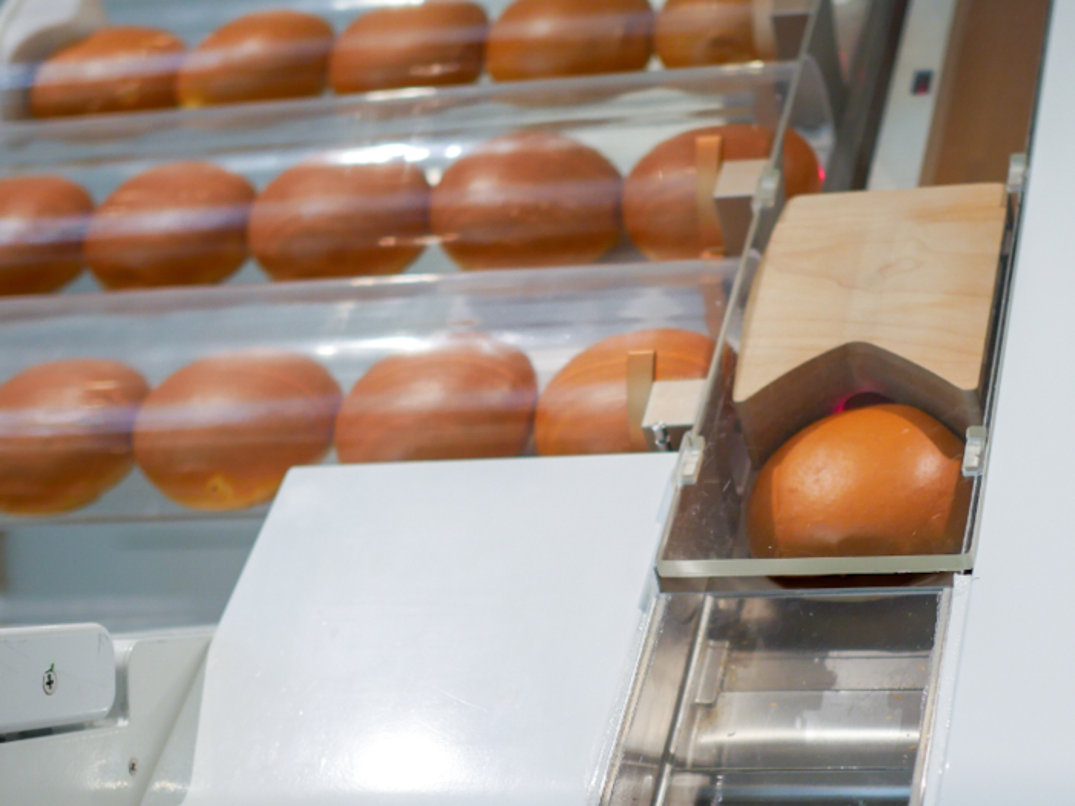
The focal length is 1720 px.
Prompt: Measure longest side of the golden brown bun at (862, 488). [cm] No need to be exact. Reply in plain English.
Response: Roughly 9 cm at its longest.

